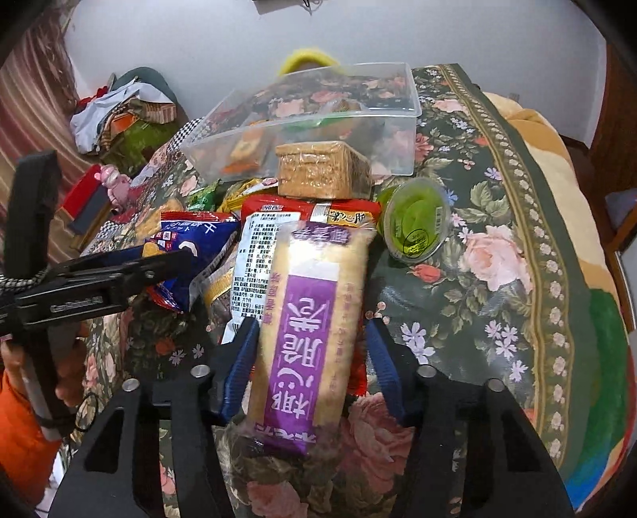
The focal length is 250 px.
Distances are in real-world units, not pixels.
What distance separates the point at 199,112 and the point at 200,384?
1778 mm

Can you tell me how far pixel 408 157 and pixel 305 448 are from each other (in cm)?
22.3

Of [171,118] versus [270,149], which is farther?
[171,118]

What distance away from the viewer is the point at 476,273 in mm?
139

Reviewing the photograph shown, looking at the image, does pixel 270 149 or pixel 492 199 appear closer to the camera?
pixel 492 199

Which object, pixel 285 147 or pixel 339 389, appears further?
pixel 285 147

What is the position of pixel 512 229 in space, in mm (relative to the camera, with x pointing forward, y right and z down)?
(143, 158, -27)

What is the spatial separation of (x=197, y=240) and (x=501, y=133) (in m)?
0.354

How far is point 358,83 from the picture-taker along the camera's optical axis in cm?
25.6

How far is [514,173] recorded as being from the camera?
6.58 inches

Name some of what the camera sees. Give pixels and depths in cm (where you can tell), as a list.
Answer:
- clear bin [303, 116]
- purple-labelled cracker pack [315, 319]: 10.2 cm

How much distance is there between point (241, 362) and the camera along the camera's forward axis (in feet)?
0.273

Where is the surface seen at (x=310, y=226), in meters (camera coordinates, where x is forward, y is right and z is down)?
(0.119, 0.000, -0.018)

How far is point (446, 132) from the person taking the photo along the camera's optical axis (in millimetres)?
232

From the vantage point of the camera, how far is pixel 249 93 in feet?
0.978

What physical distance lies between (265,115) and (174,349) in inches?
13.95

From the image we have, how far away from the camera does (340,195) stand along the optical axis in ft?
0.495

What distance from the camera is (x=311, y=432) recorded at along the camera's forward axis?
0.090m
